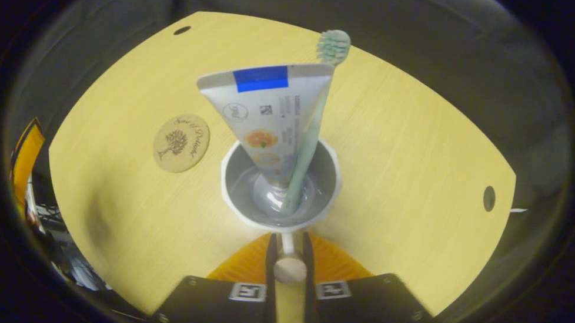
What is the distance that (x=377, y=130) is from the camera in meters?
0.230

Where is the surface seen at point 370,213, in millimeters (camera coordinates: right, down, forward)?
(94, 68, 194)

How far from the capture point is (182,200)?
7.99 inches

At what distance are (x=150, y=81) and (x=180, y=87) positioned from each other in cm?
10.3

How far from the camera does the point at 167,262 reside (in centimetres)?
17.2

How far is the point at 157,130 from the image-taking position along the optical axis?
23.3 centimetres

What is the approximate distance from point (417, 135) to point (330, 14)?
0.325m

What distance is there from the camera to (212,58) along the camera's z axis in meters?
0.282

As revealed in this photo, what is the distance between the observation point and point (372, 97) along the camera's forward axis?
0.250m

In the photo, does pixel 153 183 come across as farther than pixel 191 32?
No

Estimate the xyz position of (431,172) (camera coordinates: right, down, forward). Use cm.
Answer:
(20.1, 2.0, 20.6)

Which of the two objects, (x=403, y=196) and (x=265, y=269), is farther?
(x=403, y=196)

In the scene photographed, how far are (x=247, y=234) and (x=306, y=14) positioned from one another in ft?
1.594

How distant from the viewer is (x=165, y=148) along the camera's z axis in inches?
8.79

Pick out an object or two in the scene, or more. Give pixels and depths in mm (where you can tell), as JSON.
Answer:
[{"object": "cup", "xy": [281, 219]}, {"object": "coaster", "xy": [181, 143], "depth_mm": 225}]

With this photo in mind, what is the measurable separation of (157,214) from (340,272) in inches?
9.00

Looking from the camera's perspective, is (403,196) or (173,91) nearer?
(403,196)

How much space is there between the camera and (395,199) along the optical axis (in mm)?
197
